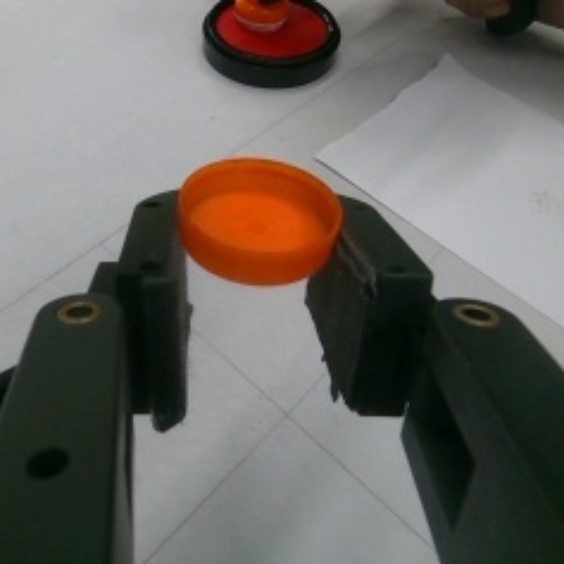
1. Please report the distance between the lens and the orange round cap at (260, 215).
107 millimetres
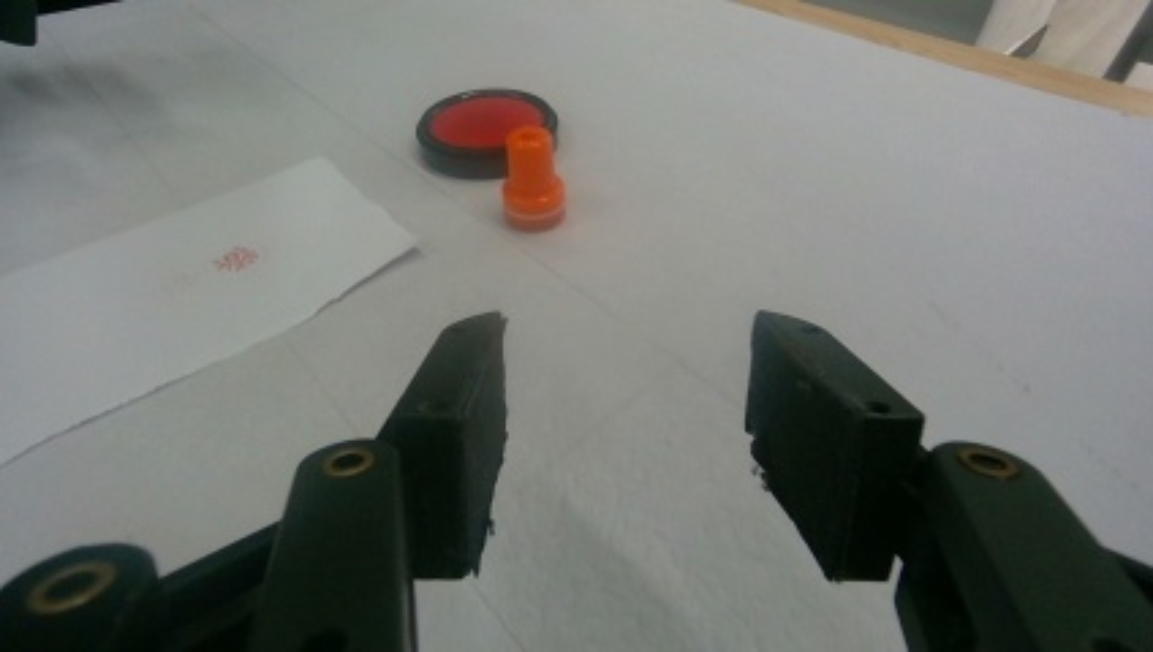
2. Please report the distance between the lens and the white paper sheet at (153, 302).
221 millimetres
